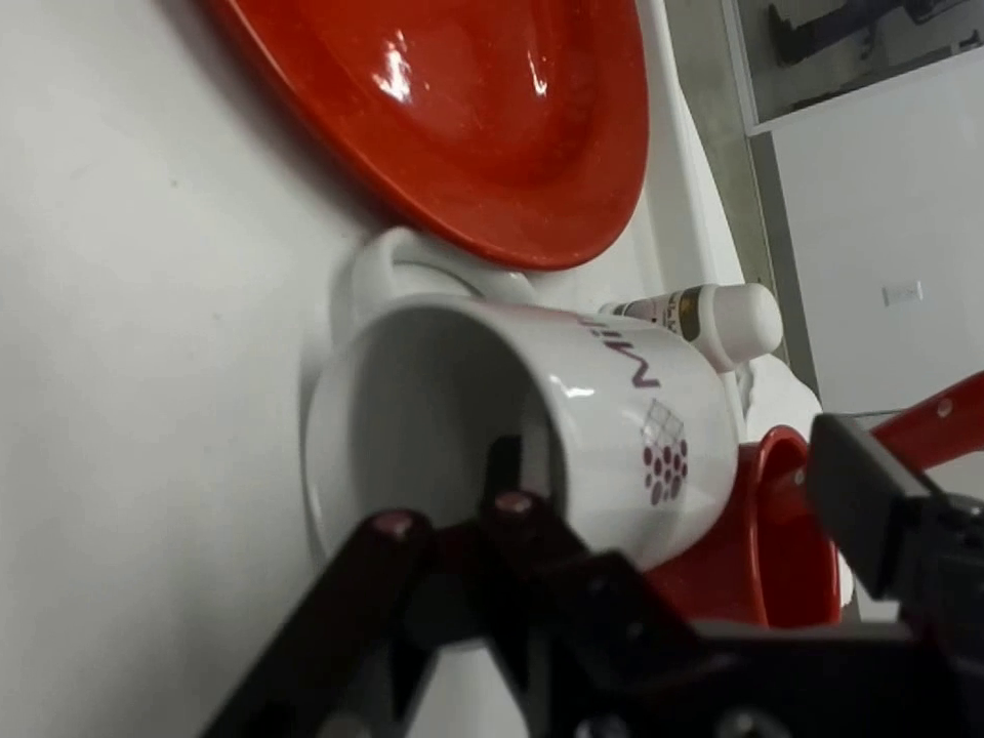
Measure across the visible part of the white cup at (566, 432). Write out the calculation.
Actual size ≈ 11.1 cm
Opposite edges: (309, 421), (737, 440)
Size in pixels = √((737 - 309)² + (440 - 421)²) = 428 px
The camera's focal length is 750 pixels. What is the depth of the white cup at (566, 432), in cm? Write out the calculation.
Distance = focal length × actual size / size in pixels = 750 × 11.1 / 428 = 19.5 cm
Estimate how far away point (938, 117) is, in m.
2.75
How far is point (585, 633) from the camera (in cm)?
8.9
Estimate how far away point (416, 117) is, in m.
0.25
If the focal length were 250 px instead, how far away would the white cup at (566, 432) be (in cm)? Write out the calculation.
Distance = focal length × actual size / size in pixels = 250 × 11.1 / 428 = 6.5 cm
